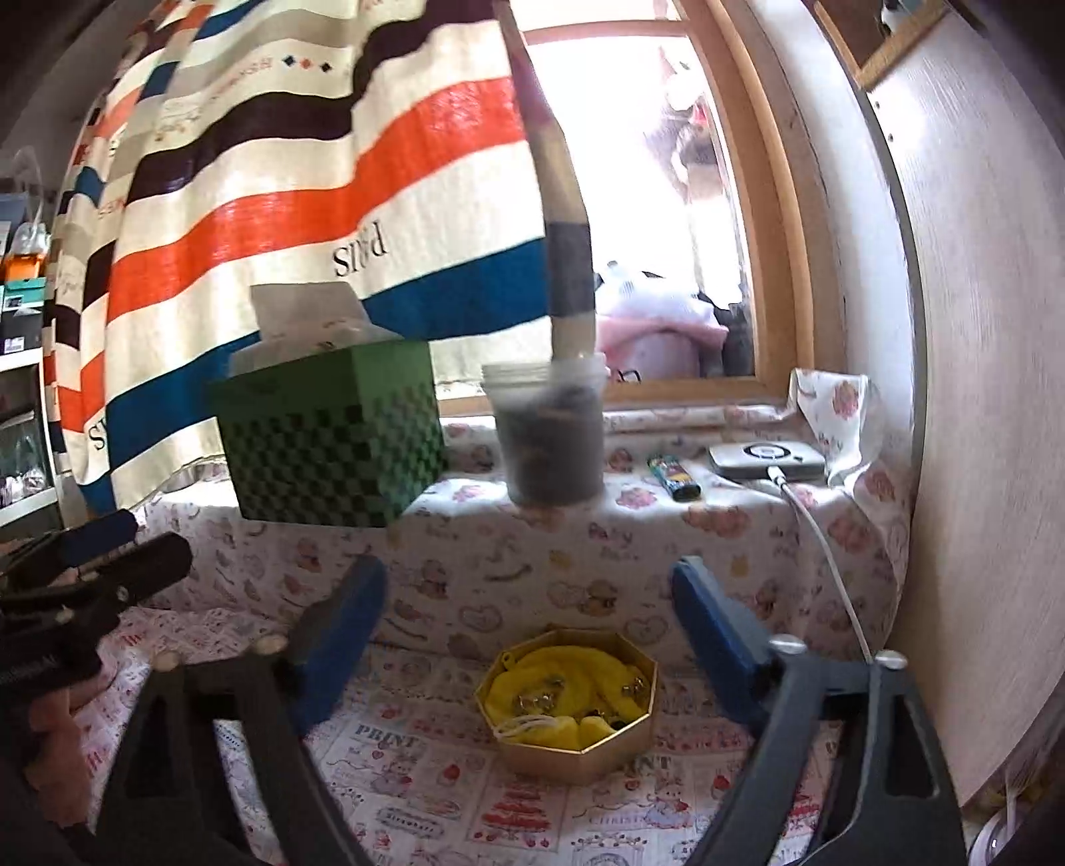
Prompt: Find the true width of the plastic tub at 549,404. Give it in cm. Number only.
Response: 7.6

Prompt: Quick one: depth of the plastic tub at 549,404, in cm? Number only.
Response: 27.4

